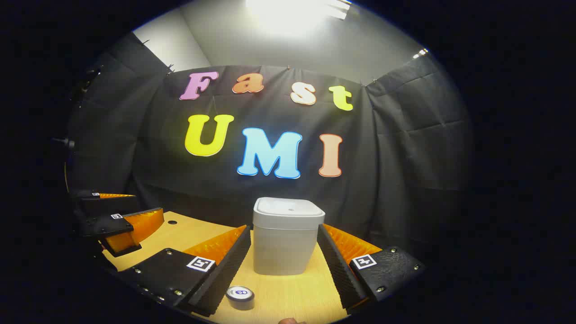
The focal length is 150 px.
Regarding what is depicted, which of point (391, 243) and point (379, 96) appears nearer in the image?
point (391, 243)

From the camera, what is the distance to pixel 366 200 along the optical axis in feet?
2.726

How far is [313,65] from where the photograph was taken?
2.911 ft

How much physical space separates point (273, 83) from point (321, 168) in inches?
28.44

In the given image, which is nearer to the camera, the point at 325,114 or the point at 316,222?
the point at 316,222

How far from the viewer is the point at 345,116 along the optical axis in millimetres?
884

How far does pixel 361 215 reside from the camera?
82.4cm

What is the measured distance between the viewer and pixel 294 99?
0.840 metres

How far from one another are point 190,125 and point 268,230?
79.7 cm

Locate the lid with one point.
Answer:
[289, 208]

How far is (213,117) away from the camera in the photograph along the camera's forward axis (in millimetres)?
735

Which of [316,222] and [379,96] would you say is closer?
[316,222]

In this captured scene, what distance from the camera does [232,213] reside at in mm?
731

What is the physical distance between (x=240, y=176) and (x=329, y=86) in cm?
96.3

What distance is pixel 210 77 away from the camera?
0.721 m

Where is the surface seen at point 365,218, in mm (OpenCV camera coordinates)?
(557, 420, 822)

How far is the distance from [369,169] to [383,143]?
23.6 centimetres

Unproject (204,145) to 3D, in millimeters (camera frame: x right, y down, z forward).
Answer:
(-463, -127, 710)

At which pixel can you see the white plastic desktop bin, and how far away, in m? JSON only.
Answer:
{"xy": [288, 236], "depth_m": 0.340}
